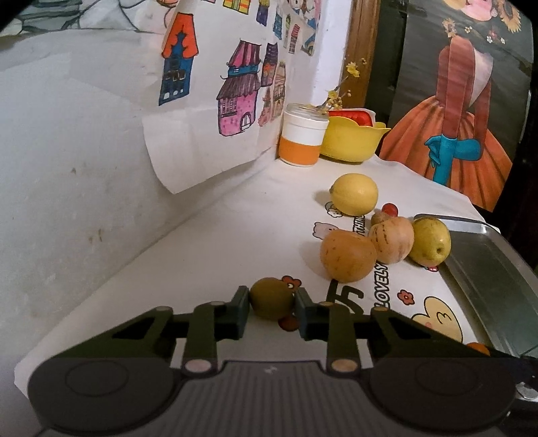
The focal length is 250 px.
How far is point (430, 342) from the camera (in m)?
0.064
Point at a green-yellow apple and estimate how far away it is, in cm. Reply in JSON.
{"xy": [432, 244], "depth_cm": 21.2}
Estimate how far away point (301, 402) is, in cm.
4.6
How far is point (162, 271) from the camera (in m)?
0.179
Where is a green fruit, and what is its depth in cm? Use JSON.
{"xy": [269, 296], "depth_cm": 14.7}
